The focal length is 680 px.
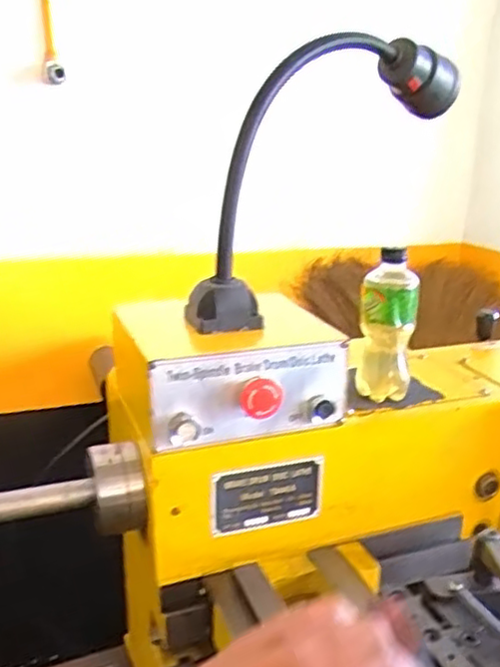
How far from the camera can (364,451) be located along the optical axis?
69.2 centimetres

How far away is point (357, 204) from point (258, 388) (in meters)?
0.643

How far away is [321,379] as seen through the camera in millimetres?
648

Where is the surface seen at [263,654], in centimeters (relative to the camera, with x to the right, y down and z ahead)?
(0.7, 16.9, 35.0)

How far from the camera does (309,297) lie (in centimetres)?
121.5

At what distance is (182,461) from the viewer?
2.058 feet

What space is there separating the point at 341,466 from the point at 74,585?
0.847 m

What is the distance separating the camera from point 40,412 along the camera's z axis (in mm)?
1132

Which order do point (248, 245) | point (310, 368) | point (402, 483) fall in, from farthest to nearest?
point (248, 245) > point (402, 483) > point (310, 368)

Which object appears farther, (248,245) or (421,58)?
(248,245)

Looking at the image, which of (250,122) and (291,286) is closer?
(250,122)

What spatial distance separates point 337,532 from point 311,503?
0.155 feet

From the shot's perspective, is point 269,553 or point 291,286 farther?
point 291,286

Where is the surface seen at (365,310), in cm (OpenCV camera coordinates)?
(12.0, -2.4, 70.2)

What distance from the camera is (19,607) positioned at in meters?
1.277

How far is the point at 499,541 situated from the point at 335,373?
0.708ft

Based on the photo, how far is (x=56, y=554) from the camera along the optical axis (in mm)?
1266

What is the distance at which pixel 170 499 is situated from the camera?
63.2 centimetres

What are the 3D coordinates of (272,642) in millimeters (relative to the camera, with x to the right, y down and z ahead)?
(12, 166, 356)

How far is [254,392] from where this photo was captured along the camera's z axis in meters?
0.600

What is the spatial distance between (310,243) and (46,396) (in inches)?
20.12

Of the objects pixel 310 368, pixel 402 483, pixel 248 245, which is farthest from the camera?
pixel 248 245

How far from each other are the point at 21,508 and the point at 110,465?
9.0 cm
